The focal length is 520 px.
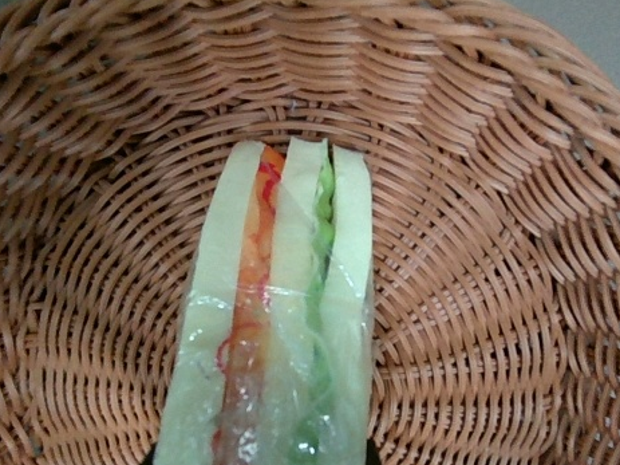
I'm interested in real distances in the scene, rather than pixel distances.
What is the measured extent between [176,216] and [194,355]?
8.2 cm

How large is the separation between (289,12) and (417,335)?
12.2cm

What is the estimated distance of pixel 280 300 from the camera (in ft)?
0.449

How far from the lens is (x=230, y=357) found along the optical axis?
0.128 m

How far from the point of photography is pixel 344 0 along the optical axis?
139 mm

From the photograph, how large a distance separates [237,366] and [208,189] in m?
0.082

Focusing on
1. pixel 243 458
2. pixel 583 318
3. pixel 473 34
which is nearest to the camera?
pixel 243 458

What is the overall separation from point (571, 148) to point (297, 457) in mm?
118

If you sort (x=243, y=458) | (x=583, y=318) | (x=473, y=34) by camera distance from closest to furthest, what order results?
(x=243, y=458), (x=473, y=34), (x=583, y=318)

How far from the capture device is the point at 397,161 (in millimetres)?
180

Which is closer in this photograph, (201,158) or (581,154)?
(581,154)

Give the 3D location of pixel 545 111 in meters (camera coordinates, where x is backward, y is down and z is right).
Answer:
(-0.150, -0.035, 0.069)

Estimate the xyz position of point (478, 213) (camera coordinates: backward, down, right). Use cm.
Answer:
(-18.2, -0.7, 6.0)

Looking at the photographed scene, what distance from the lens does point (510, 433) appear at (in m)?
0.198

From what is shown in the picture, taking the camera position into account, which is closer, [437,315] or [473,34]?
[473,34]

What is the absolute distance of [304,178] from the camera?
159 mm

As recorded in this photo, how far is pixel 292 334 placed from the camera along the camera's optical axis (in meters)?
0.133

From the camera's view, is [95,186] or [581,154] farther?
[95,186]

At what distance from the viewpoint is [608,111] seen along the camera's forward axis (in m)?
0.143

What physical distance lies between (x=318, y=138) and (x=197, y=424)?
0.101 metres

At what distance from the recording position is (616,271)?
16.5cm

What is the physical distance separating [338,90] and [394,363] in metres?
0.106

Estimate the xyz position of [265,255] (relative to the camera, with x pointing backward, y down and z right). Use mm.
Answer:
(-143, 6, -12)
